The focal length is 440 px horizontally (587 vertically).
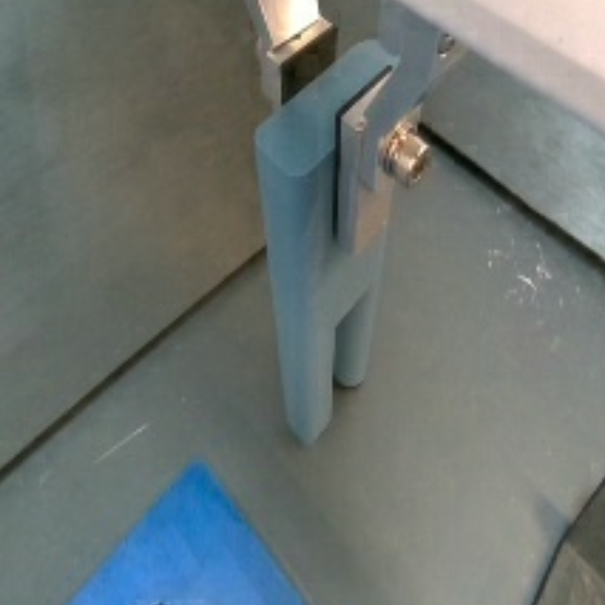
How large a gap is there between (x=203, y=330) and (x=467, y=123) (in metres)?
0.233

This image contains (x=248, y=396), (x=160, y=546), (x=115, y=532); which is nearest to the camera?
(x=160, y=546)

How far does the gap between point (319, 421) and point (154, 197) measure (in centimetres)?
13.2

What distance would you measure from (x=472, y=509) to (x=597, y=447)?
81mm

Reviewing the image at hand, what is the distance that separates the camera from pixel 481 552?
0.710 feet

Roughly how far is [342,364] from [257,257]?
0.089 metres

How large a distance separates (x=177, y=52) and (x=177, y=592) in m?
0.211

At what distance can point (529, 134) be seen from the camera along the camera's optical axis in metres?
0.317

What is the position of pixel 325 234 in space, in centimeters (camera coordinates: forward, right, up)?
(15.3, 0.8, 1.8)

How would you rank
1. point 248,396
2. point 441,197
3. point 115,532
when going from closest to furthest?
point 115,532
point 248,396
point 441,197

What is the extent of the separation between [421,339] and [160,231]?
163mm

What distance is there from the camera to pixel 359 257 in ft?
0.593

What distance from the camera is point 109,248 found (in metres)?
0.240

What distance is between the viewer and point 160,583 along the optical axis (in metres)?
0.160

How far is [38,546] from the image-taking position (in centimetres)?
21.1

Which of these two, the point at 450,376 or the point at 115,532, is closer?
the point at 115,532

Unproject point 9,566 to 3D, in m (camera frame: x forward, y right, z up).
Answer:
(0.207, -0.134, -0.091)

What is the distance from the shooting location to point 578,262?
0.305 m

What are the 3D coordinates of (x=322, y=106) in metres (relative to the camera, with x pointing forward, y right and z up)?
(0.136, 0.006, 0.046)

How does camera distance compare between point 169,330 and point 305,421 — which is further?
point 169,330

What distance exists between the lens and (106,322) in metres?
0.242

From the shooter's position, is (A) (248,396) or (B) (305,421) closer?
(B) (305,421)

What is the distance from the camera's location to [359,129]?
12.2 cm
